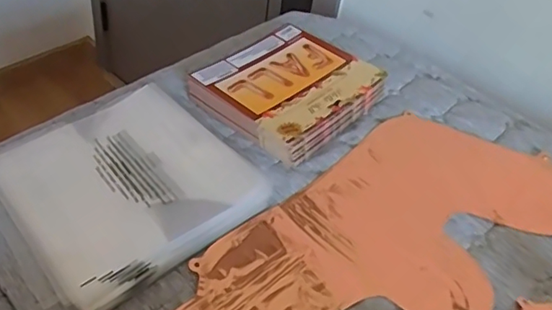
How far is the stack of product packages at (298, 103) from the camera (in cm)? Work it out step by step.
Edge pixels: (188, 84), (386, 75)
Real size ≈ 25.1 cm
Size in the image = √((386 - 188)² + (84 - 75)²) = 198 px
Focal length ≈ 530 px
Depth = focal length · real size / size in the image = 530 · 25.1 / 198 = 67.2 cm
